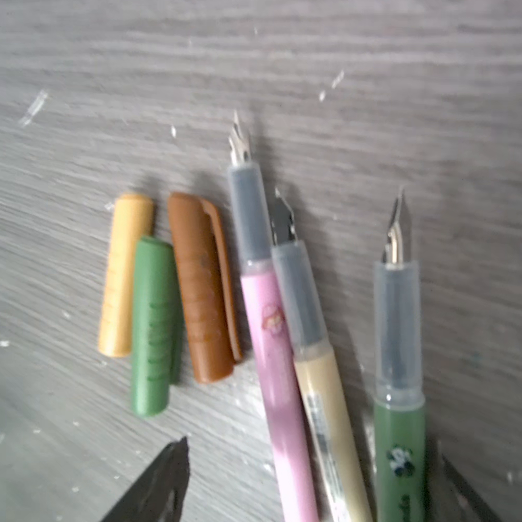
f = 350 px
Does the pink pen @ <259, 283> sit on the left-hand side of the gripper in this picture?
a. No b. Yes

b

is the brown cap @ <196, 226> more right than the gripper fingers
a. No b. Yes

a

How much space is there between your fingertips and the green pen @ <402, 509> (centimeters)?

3 cm

How much approach distance remains between the fingertips and the pink pen @ <259, 283>?
a. 4 cm b. 9 cm c. 3 cm d. 6 cm

c

I need the approach-axis distance from the fingertips to the brown cap @ <196, 226>.
a. 2 cm b. 9 cm c. 4 cm d. 20 cm

c

